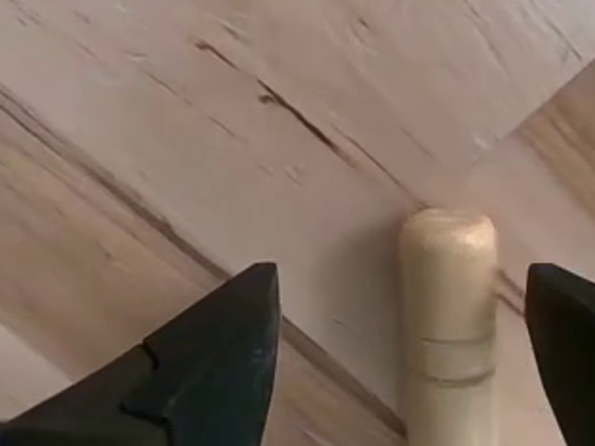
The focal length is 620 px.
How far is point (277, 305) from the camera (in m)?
0.105
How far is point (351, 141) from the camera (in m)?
0.114
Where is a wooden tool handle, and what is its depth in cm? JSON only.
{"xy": [445, 336], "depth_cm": 10.6}
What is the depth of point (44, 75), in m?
0.111
